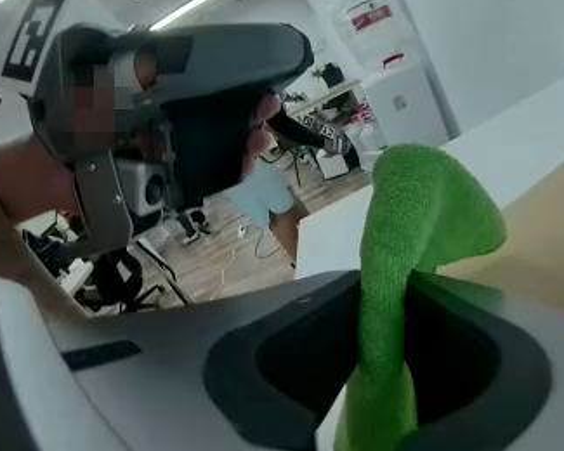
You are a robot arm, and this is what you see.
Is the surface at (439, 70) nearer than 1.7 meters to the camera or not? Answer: Yes.
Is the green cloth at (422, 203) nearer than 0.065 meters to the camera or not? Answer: No.
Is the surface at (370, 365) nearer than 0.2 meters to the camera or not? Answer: Yes.
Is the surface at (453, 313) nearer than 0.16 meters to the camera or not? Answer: Yes.
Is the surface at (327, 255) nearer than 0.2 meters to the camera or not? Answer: No.
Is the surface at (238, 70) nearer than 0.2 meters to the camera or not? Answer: Yes.
